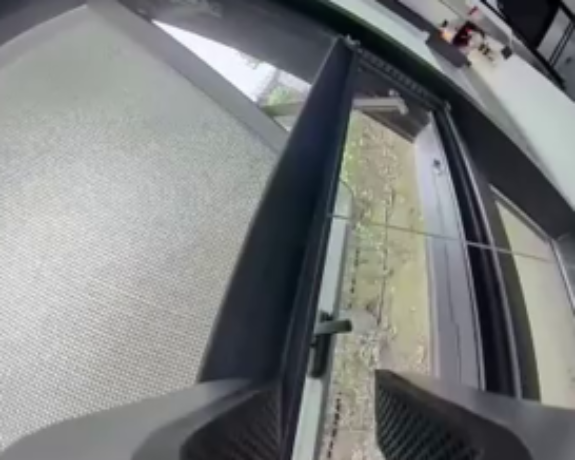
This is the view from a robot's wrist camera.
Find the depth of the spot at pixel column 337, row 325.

~36.1cm

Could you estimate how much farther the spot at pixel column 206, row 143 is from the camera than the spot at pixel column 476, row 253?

~25.8cm

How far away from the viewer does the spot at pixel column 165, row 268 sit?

~35.9cm

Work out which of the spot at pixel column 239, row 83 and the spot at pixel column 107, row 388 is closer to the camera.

The spot at pixel column 107, row 388

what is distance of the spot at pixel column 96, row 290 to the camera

~29.3cm

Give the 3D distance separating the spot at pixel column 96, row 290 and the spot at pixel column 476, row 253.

~44.9cm

